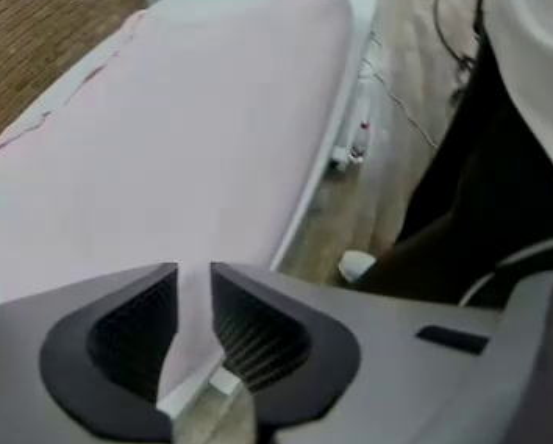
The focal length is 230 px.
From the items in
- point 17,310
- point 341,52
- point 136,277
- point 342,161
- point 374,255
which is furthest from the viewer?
point 342,161

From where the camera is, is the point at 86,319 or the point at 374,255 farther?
the point at 374,255

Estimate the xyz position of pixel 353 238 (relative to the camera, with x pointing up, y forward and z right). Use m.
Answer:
(-0.068, 0.961, 0.294)

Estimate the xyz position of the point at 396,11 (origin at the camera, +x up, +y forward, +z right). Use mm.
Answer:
(1630, 1530, 1183)

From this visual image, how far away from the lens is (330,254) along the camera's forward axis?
946mm

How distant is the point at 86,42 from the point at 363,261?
72.58 inches

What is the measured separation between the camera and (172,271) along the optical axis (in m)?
0.098

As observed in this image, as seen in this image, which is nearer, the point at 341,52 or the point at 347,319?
the point at 347,319

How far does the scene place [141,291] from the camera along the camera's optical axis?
78 mm

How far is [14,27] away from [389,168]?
198.3 centimetres

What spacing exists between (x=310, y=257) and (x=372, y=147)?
585 millimetres

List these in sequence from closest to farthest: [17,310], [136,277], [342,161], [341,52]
1. [17,310]
2. [136,277]
3. [341,52]
4. [342,161]

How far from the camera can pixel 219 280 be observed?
0.105 meters

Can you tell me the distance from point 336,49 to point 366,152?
977mm

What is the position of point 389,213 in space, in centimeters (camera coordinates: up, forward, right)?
(1.9, 98.4, 45.3)

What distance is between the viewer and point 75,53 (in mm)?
799

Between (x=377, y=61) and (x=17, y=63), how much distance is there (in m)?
2.130

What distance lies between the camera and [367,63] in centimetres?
129.9

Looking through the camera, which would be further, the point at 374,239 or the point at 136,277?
the point at 374,239

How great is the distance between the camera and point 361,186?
1.035 metres

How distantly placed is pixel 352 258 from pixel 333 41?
79.5 cm

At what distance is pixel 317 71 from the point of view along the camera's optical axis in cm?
18.3

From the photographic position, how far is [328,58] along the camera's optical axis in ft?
0.618
